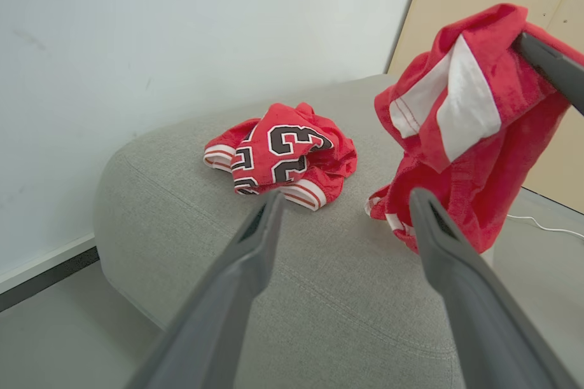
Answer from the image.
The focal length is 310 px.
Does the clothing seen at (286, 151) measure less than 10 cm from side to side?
No.
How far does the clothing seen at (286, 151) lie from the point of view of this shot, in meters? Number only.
0.342
